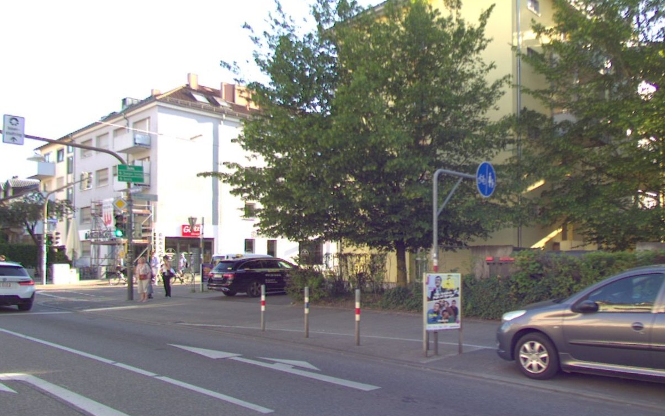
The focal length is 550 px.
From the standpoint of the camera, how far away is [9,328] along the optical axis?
12513mm

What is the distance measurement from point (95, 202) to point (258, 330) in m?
41.4

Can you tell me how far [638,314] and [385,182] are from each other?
10.8 m

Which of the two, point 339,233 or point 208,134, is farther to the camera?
point 208,134

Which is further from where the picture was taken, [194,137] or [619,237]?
[194,137]

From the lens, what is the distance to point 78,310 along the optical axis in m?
17.5

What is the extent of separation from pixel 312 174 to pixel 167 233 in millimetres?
26058

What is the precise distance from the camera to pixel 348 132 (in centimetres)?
1308

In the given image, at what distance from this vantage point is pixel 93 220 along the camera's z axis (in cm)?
4886

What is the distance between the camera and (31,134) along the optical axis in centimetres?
1940

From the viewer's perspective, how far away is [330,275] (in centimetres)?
1622

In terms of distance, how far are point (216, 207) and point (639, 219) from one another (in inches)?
1328

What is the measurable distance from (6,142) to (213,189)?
24469 millimetres

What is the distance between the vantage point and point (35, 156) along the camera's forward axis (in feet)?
186

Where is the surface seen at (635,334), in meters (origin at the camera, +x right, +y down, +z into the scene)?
(3.30, 1.33, 5.68)

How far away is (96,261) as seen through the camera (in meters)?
41.0

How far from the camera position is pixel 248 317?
13907 mm

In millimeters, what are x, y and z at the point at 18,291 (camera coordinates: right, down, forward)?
(-8613, 2275, 16243)

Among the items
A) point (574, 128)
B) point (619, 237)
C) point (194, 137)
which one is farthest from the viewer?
point (194, 137)

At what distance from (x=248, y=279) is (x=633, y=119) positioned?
13829 mm

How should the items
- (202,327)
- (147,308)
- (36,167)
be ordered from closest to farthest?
1. (202,327)
2. (147,308)
3. (36,167)

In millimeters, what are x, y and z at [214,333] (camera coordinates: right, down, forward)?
(-2297, 2428, 11173)

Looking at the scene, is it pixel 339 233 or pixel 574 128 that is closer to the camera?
pixel 339 233
